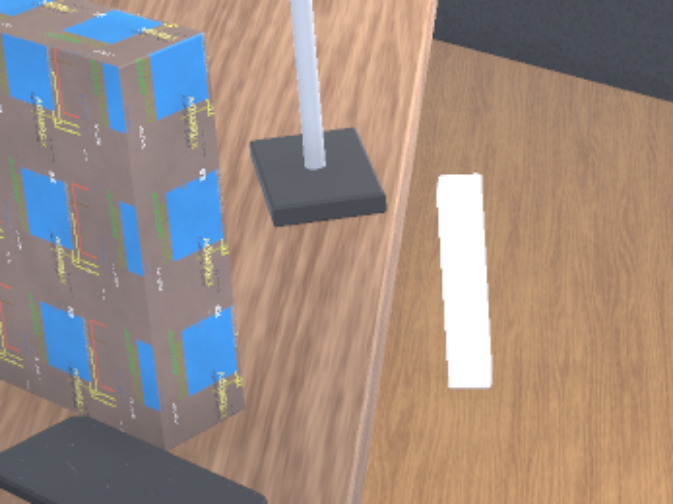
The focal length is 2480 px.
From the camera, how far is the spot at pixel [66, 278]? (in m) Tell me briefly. Roughly 1.3 m from the viewpoint.
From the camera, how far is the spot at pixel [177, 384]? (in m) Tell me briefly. Roughly 1.3 m from the viewpoint.
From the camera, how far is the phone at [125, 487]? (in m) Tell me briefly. Roughly 1.3 m from the viewpoint.
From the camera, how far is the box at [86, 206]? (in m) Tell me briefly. Roughly 1.3 m from the viewpoint.
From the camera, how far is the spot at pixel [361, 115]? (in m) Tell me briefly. Roughly 1.7 m from the viewpoint.
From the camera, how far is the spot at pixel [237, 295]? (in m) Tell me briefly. Roughly 1.5 m from the viewpoint.
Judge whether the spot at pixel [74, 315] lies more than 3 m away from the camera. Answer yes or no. no
